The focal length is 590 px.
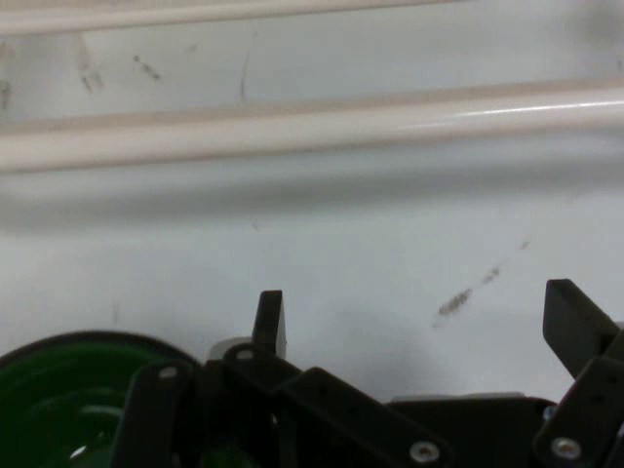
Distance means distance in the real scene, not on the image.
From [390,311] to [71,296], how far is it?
167mm

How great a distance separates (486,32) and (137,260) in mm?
255

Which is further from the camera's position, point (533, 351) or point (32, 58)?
point (32, 58)

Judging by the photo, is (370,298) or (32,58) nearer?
(370,298)

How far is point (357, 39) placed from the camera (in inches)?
14.93

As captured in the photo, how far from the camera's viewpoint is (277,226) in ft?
1.05

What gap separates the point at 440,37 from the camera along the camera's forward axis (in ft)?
1.24

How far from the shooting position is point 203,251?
0.32m

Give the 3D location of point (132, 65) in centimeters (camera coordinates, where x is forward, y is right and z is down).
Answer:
(37.8, -11.5, -10.7)

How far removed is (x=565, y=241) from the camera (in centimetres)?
30.4

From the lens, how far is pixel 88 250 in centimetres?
32.4

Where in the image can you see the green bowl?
[59,389]

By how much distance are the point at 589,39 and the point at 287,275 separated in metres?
0.24

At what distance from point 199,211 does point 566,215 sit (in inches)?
7.76

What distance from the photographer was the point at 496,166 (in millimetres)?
326

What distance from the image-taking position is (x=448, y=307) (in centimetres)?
29.6

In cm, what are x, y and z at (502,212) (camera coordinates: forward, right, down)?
(31.4, 10.1, -1.1)
